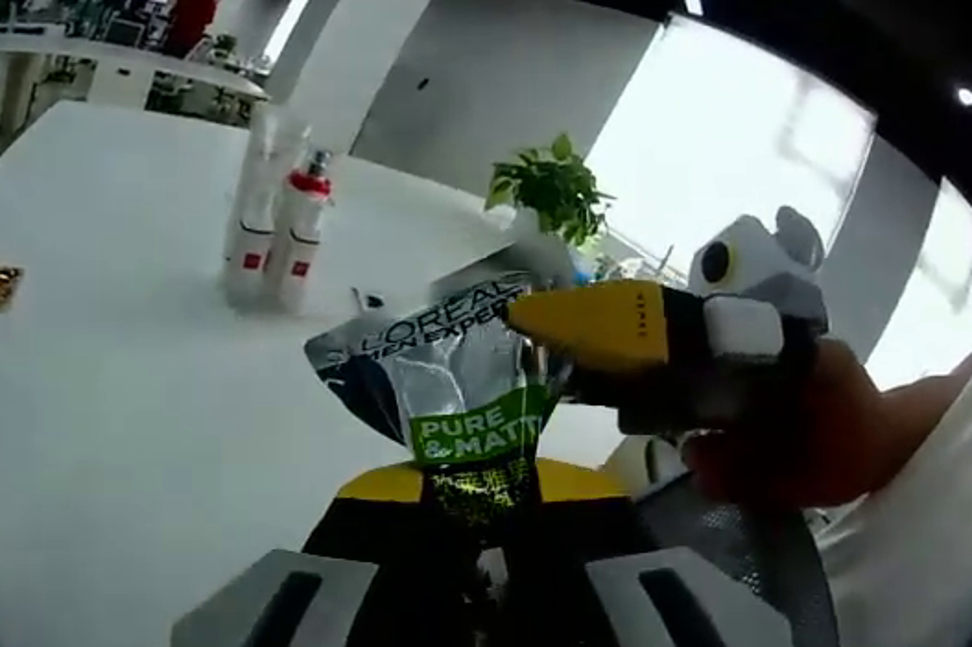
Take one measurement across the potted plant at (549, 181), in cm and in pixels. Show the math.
Real size ~ 36.2 cm
Opposite edges: (506, 161), (606, 207)
Size in the image = sqrt((606 - 506)**2 + (207 - 161)**2) = 110 px
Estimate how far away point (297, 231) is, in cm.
32.5
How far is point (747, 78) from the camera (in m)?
1.902
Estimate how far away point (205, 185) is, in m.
0.498
